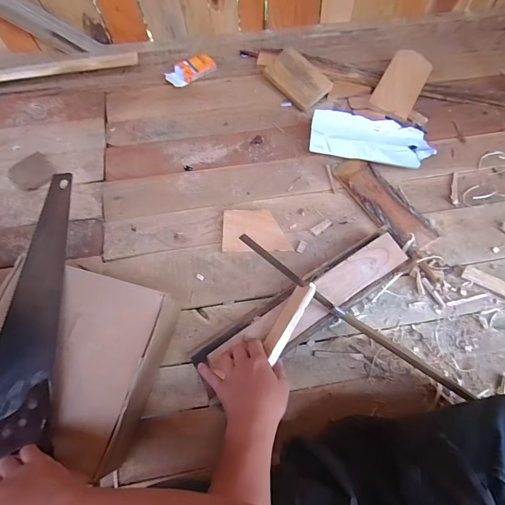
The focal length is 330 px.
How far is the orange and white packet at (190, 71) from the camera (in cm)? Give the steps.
Opposite edges: (167, 81), (211, 58)
Actual size: about 12.6 cm
Size in the image = sqrt((211 - 167)^2 + (81 - 58)^2) = 50 px
Depth = focal length * actual size / size in the image = 330 * 12.6 / 50 = 83.2 cm
